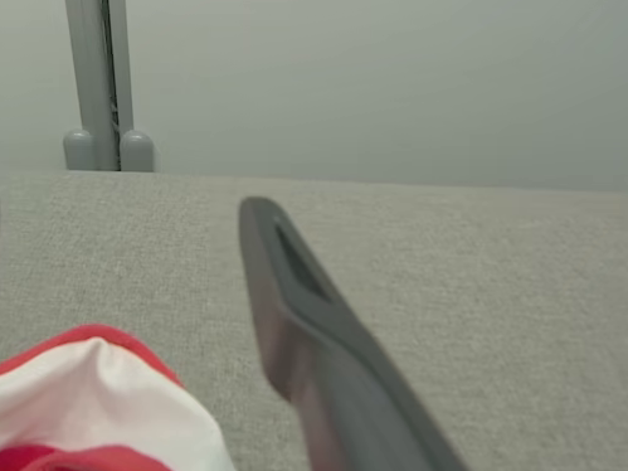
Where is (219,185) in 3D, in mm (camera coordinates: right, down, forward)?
(-60, -33, 409)

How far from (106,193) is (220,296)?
13.1 cm

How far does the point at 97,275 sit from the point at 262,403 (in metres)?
0.109

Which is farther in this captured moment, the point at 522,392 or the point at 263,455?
the point at 522,392

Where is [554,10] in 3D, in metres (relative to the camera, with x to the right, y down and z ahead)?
(0.214, -0.207, 0.628)

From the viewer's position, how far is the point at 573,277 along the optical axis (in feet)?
1.142

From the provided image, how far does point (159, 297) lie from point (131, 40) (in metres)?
0.423

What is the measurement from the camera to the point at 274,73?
653 millimetres

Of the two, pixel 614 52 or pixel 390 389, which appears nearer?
pixel 390 389

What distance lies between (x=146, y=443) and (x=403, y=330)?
17.0 cm

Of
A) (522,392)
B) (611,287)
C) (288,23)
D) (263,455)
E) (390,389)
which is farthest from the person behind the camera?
(288,23)

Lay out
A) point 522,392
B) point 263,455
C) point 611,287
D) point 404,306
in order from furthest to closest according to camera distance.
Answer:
point 611,287 > point 404,306 > point 522,392 > point 263,455

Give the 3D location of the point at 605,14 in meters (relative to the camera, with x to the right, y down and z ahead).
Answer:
(0.257, -0.202, 0.632)

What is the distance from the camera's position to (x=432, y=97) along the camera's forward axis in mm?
677

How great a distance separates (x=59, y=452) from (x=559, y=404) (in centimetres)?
20.2

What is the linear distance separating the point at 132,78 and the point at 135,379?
0.556m

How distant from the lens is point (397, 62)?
0.651m

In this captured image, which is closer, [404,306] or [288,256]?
[288,256]

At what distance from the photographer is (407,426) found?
75mm

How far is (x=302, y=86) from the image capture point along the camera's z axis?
664mm

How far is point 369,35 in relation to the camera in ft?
2.077

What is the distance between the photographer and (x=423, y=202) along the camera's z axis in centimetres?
40.3

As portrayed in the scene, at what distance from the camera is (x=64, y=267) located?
30.4 centimetres
